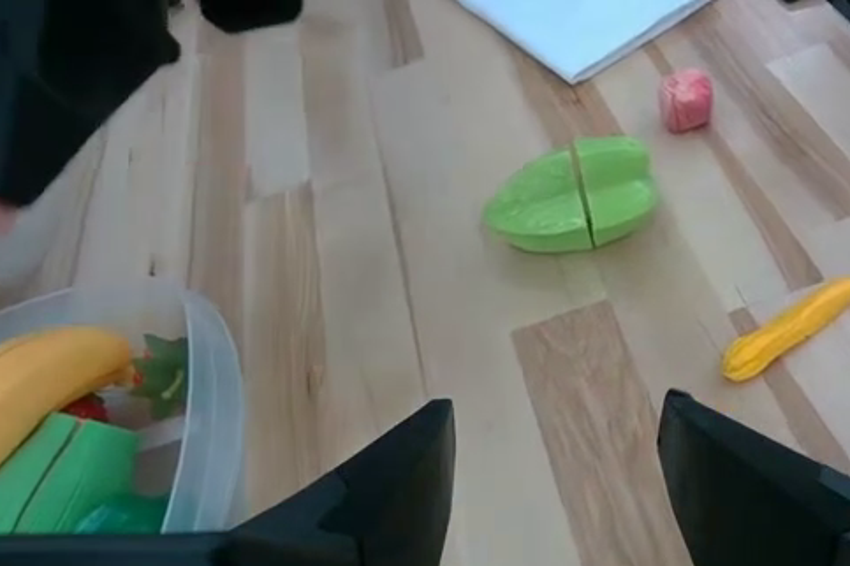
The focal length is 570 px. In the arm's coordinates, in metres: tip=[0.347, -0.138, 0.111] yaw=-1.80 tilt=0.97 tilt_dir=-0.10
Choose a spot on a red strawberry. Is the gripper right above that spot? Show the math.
Red strawberry: at (85, 410)
Spot straight below the gripper: (591, 559)
Gap right in the image ≈ -0.208 m
Gap up in the image ≈ 0.061 m
Image right, in the arm's axes = (cos(yaw), sin(yaw)) = (cos(-1.80), sin(-1.80)) = (-0.227, -0.974)
Image up, in the arm's axes = (-sin(yaw), cos(yaw)) = (0.974, -0.227)
Move = gap right × image right + gap up × image up = -0.208 × (-0.227, -0.974) + 0.061 × (0.974, -0.227) = (0.107, 0.189) m
New position = tip + move = (0.347, -0.138) + (0.107, 0.189) = (0.454, 0.051) m
Distance to move = √(0.107² + 0.189²) = 0.217 m
Lined up (within 0.02 m)? 0.217 ≥ 0.02, so no
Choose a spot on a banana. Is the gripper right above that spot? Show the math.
Banana: at (50, 366)
Spot straight below the gripper: (591, 559)
Gap right in the image ≈ -0.205 m
Gap up in the image ≈ 0.068 m
Image right, in the arm's axes = (cos(yaw), sin(yaw)) = (cos(-1.80), sin(-1.80)) = (-0.227, -0.974)
Image up, in the arm's axes = (-sin(yaw), cos(yaw)) = (0.974, -0.227)
Move = gap right × image right + gap up × image up = -0.205 × (-0.227, -0.974) + 0.068 × (0.974, -0.227) = (0.113, 0.184) m
New position = tip + move = (0.347, -0.138) + (0.113, 0.184) = (0.460, 0.046) m
Distance to move = √(0.113² + 0.184²) = 0.216 m
Lined up (within 0.02 m)? 0.216 ≥ 0.02, so no
